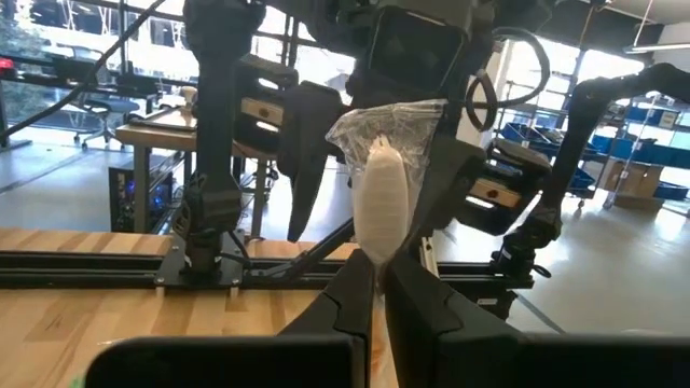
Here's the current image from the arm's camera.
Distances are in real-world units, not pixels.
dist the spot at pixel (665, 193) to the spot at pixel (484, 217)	635 centimeters.
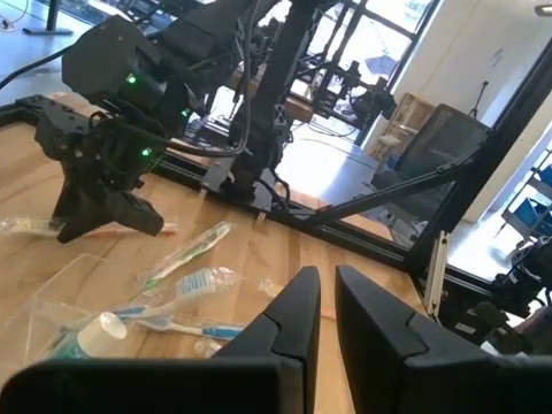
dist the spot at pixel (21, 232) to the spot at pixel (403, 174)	262 centimeters.
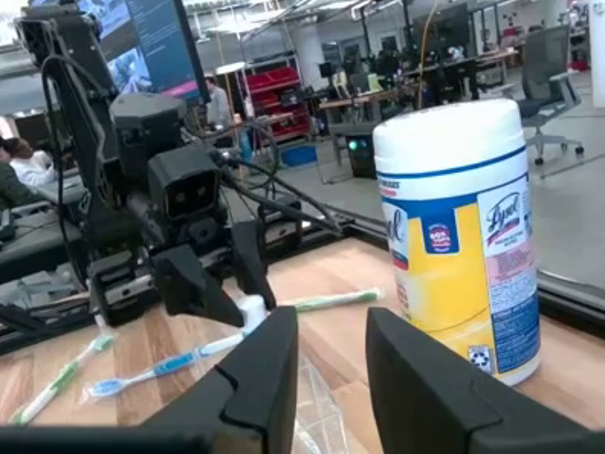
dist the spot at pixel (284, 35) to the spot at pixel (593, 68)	361 centimeters.
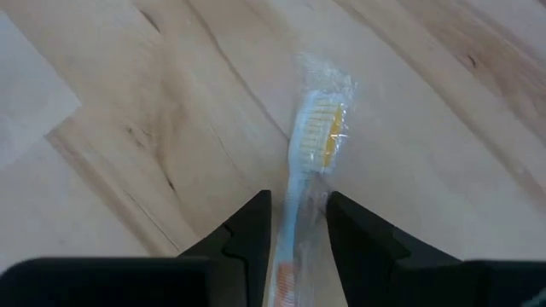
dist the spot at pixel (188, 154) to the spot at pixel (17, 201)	7 centimeters.
